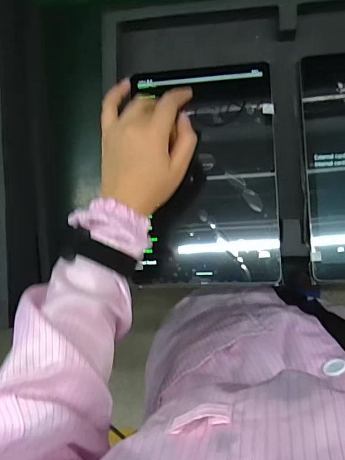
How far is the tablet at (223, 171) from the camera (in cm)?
44.8
